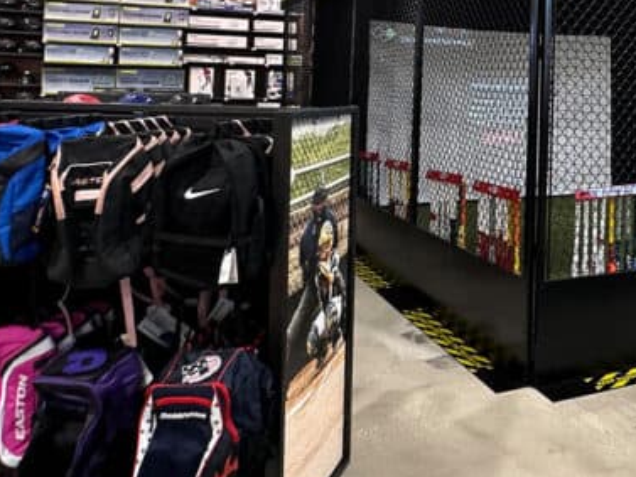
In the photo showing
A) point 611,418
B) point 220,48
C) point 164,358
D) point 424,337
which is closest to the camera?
point 164,358

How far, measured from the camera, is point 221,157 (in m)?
2.06

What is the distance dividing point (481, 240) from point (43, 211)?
244 centimetres

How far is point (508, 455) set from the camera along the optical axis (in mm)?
2849

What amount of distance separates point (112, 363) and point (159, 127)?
71 cm

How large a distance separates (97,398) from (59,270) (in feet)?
1.13

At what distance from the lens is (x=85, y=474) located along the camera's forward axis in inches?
86.2

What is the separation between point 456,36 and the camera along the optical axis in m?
5.37

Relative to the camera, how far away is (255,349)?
2.30 metres

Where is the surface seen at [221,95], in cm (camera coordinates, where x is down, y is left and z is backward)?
(-150, 91, -792)

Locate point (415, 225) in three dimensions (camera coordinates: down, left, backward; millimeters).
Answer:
(-95, -683, -5003)

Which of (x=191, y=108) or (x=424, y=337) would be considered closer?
(x=191, y=108)

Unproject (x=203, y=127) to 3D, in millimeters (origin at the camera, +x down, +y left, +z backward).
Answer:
(-395, 364, -2684)

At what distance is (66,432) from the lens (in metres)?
2.25

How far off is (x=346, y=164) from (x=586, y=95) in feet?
13.8

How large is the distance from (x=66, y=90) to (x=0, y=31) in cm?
103

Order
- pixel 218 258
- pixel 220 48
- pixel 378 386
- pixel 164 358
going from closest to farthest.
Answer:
pixel 218 258 → pixel 164 358 → pixel 378 386 → pixel 220 48

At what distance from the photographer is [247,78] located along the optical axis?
8.07 meters

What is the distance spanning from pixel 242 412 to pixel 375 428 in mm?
1281

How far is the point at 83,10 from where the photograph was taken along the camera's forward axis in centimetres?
1048

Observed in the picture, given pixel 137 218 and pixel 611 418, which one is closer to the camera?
pixel 137 218

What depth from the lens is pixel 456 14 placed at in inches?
205

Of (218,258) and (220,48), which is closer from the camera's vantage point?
(218,258)
